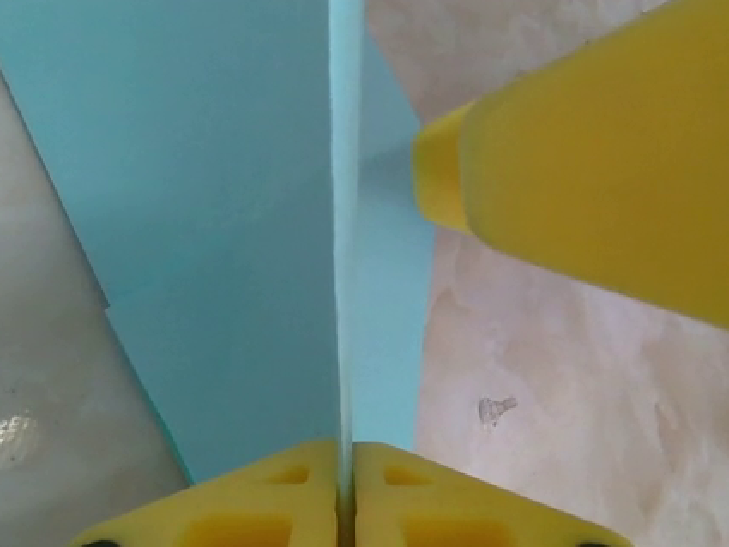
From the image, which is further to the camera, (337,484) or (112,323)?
(112,323)

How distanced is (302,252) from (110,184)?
38 millimetres

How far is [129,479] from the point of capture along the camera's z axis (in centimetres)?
11.1

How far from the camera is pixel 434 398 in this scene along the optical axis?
15.6cm

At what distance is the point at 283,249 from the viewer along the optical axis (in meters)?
0.133

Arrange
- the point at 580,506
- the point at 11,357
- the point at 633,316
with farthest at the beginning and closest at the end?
the point at 633,316 > the point at 580,506 > the point at 11,357

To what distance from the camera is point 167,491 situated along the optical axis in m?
0.115

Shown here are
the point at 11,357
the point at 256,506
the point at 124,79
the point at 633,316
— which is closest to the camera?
the point at 256,506

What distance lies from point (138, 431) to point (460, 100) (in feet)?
0.416

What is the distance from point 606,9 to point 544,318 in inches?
5.88

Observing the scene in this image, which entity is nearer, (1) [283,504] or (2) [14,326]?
(1) [283,504]

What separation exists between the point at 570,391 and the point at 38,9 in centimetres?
15.7

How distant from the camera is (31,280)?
109 mm

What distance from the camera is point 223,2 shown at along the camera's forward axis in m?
0.143

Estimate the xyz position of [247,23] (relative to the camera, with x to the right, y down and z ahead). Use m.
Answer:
(-0.026, -0.055, 0.143)

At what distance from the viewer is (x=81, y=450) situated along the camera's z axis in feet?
0.354

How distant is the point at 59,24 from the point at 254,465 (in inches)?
3.62

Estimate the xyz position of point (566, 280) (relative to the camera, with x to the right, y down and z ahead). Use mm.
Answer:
(59, 2, 200)

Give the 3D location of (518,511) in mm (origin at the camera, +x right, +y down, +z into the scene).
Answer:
(16, 25, 72)

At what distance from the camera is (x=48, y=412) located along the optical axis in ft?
0.348

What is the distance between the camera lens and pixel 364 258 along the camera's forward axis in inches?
6.05

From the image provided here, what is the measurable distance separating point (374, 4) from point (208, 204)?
0.278 ft

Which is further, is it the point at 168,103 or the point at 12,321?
the point at 168,103
